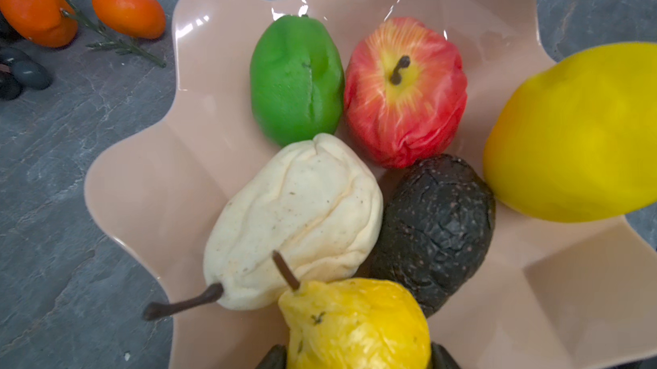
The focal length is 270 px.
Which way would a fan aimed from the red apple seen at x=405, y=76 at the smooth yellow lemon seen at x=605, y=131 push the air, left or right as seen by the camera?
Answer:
right
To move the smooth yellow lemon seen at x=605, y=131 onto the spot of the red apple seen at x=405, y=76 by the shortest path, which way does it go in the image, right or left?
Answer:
left
